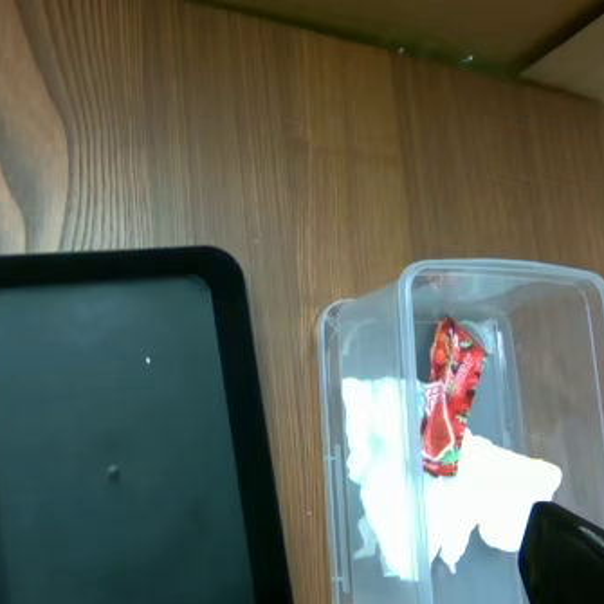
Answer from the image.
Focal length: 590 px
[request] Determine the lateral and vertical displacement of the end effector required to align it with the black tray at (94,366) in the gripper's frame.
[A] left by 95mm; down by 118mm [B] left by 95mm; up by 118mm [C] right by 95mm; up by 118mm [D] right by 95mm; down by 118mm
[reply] [A] left by 95mm; down by 118mm
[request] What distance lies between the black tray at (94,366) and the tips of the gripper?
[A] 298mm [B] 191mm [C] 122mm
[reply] [A] 298mm
